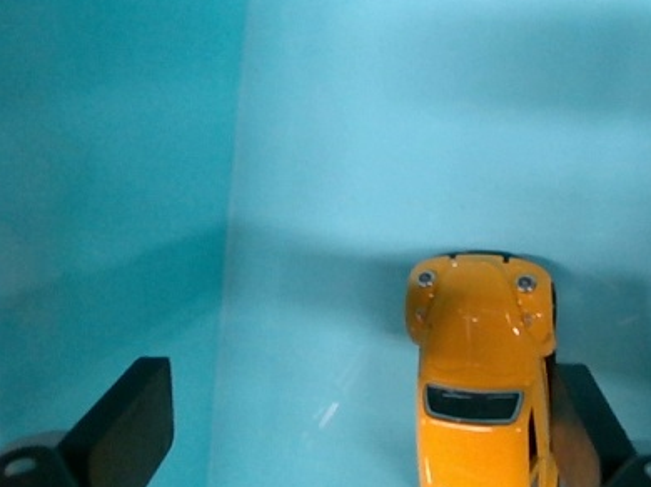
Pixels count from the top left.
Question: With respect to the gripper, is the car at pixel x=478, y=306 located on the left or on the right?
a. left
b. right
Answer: b. right

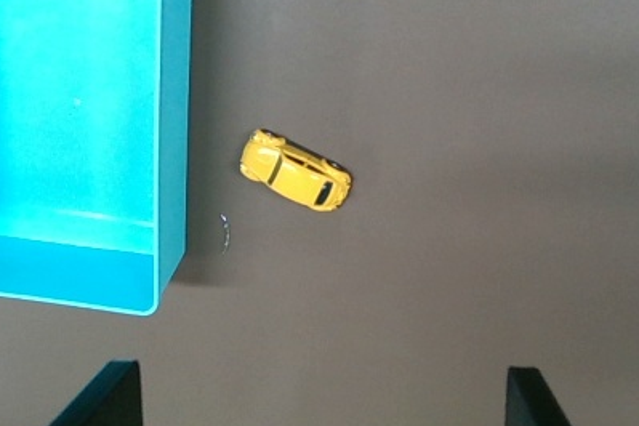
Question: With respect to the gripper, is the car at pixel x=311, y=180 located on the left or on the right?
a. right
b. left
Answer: b. left

